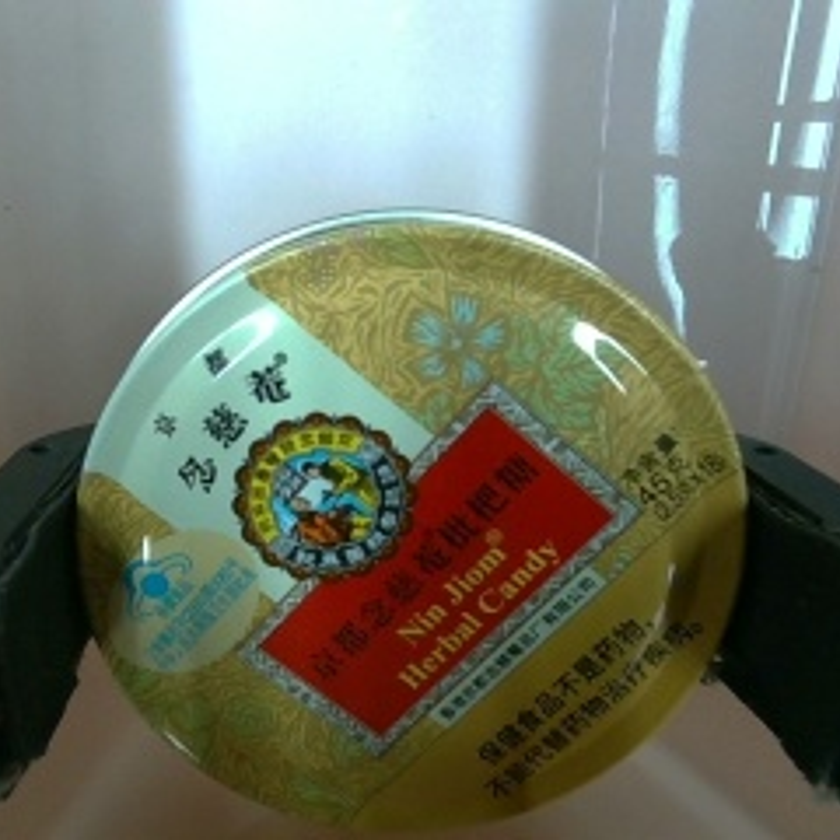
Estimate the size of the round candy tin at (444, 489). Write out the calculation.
Real size: about 6.1 cm
Opposite edges: (184, 750), (632, 302)
Size in the image = sqrt((632 - 184)^2 + (750 - 302)^2) = 634 px
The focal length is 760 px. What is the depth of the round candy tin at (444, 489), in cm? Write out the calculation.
Depth = focal length * real size / size in the image = 760 * 6.1 / 634 = 7.3 cm
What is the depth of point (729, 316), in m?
0.131
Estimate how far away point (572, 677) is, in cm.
7.4
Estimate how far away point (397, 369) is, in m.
0.067
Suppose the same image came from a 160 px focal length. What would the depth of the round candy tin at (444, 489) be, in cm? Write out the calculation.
Depth = focal length * real size / size in the image = 160 * 6.1 / 634 = 1.5 cm
